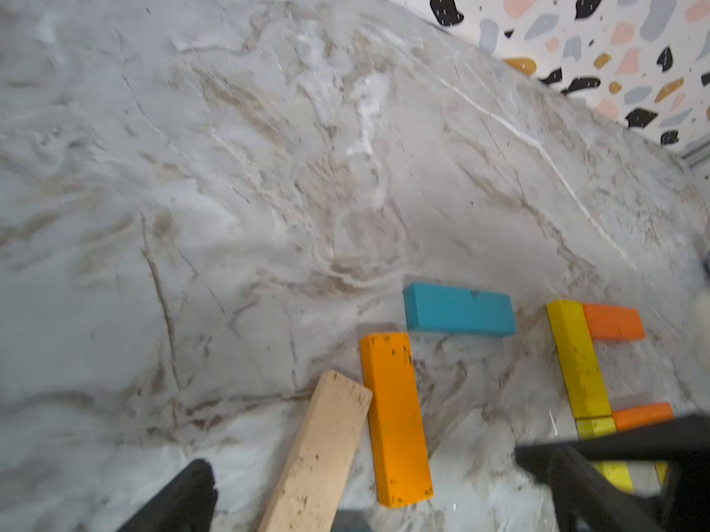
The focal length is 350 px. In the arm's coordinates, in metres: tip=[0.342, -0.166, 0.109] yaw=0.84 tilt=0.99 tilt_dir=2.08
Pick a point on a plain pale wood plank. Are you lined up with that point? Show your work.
Plain pale wood plank: at (298, 518)
Spot straight below the gripper: (289, 465)
Offset right in the picture ~ 0.007 m
Offset up in the picture ~ -0.021 m
Picture right, in the arm's axes = (cos(yaw), sin(yaw)) = (cos(0.84), sin(0.84)) = (0.667, 0.745)
Picture up, in the arm's axes = (-sin(yaw), cos(yaw)) = (-0.745, 0.667)
Move = offset right * picture right + offset up * picture up = 0.007 * (0.667, 0.745) + (-0.021) * (-0.745, 0.667) = (0.020, -0.009) m
Target = tip + move = (0.342, -0.166) + (0.020, -0.009) = (0.362, -0.175) m
Distance to move = sqrt(0.020**2 + (-0.009)**2) = 0.022 m
Lined up (within 0.02 m)? 0.022 >= 0.02, so no
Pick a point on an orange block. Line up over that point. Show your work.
Orange block: at (403, 482)
Spot straight below the gripper: (289, 465)
Offset right in the picture ~ 0.062 m
Offset up in the picture ~ -0.009 m
Picture right, in the arm's axes = (cos(yaw), sin(yaw)) = (cos(0.84), sin(0.84)) = (0.667, 0.745)
Picture up, in the arm's axes = (-sin(yaw), cos(yaw)) = (-0.745, 0.667)
Move = offset right * picture right + offset up * picture up = 0.062 * (0.667, 0.745) + (-0.009) * (-0.745, 0.667) = (0.048, 0.040) m
Target = tip + move = (0.342, -0.166) + (0.048, 0.040) = (0.390, -0.126) m
Distance to move = sqrt(0.048**2 + 0.040**2) = 0.062 m
Lined up to begin with (within 0.02 m)? 0.062 >= 0.02, so no
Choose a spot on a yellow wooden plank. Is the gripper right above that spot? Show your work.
Yellow wooden plank: at (574, 342)
Spot straight below the gripper: (289, 465)
Offset right in the picture ~ 0.230 m
Offset up in the picture ~ 0.081 m
Picture right, in the arm's axes = (cos(yaw), sin(yaw)) = (cos(0.84), sin(0.84)) = (0.667, 0.745)
Picture up, in the arm's axes = (-sin(yaw), cos(yaw)) = (-0.745, 0.667)
Move = offset right * picture right + offset up * picture up = 0.230 * (0.667, 0.745) + 0.081 * (-0.745, 0.667) = (0.093, 0.225) m
Target = tip + move = (0.342, -0.166) + (0.093, 0.225) = (0.435, 0.059) m
Distance to move = sqrt(0.093**2 + 0.225**2) = 0.243 m
Lined up (within 0.02 m)? 0.243 >= 0.02, so no
